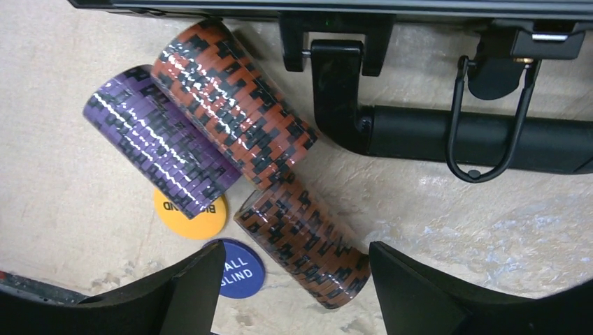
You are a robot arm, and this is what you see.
<question>Determine the distance from point (122, 248) to point (349, 278). Measure in centimetres.</question>
<answer>~16.7 cm.</answer>
<question>How much extra distance from the camera does point (122, 248) have compared with point (508, 139), in centimetres?</question>
<answer>~9.5 cm.</answer>
<question>What is the distance between the camera and point (349, 278), in centimetres?</question>
<answer>~14.4 cm.</answer>
<question>What's the camera's distance to point (250, 206), in centimetres?</question>
<answer>~13.6 cm.</answer>
<question>How far off is point (296, 257) from whoever took this picture, in centimetres?</question>
<answer>~14.0 cm.</answer>
<question>What's the z-distance of point (468, 163) from the camera, in centimetres?</question>
<answer>~12.8 cm.</answer>
<question>Point (557, 181) — depth, in centimetres?</question>
<answer>~14.6 cm.</answer>
